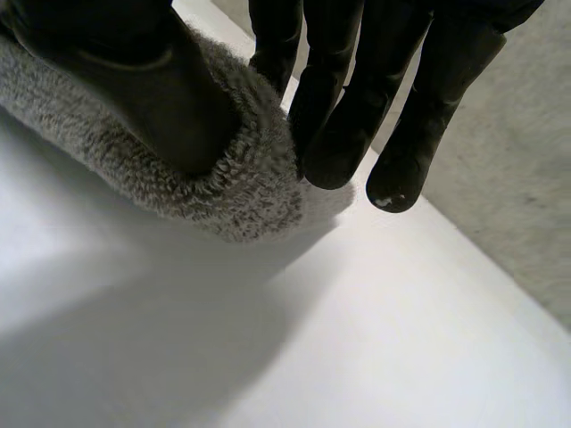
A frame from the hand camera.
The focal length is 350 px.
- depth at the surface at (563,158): 504 mm
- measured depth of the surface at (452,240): 545 mm
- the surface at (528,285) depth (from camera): 558 mm
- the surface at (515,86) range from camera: 514 mm
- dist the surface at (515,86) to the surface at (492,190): 158 mm
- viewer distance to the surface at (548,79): 494 mm
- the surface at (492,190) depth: 556 mm
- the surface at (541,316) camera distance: 532 mm
